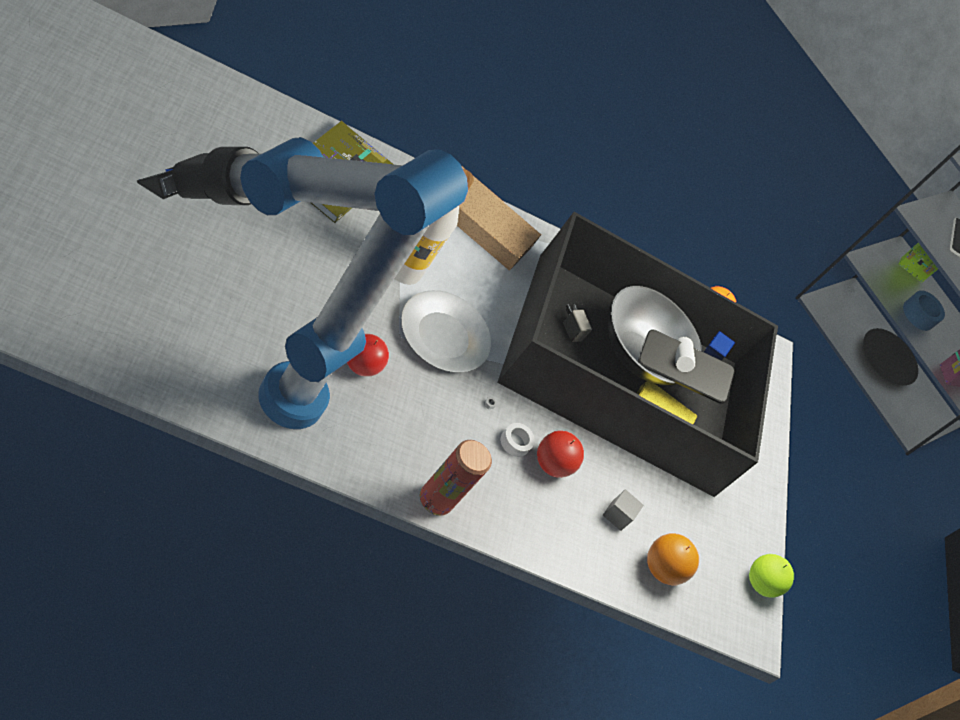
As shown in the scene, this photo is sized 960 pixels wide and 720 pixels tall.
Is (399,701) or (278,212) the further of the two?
(399,701)

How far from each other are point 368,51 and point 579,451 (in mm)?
2061

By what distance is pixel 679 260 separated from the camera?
3698 millimetres

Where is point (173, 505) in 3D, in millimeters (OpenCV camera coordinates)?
(-628, 298, 2592)

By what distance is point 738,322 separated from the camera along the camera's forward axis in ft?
7.018

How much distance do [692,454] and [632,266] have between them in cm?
34.5

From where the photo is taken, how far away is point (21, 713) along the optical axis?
7.384 ft

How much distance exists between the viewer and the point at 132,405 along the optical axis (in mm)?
1665

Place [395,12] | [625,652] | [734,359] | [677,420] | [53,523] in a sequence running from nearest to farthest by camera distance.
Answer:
[677,420]
[734,359]
[53,523]
[625,652]
[395,12]

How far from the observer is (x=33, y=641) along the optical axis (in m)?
2.326

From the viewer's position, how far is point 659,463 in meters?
1.997

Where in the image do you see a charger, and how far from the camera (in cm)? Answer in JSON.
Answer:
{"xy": [576, 324], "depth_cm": 204.9}

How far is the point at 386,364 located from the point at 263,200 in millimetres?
384

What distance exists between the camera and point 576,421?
6.479 feet

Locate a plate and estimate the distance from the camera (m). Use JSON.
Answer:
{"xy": [446, 331], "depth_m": 1.963}

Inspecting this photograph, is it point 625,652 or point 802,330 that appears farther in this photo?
point 802,330

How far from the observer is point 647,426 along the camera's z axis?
6.365 feet

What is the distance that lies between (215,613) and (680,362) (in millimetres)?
1100

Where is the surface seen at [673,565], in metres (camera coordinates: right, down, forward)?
(0.280, 0.298, 1.835)
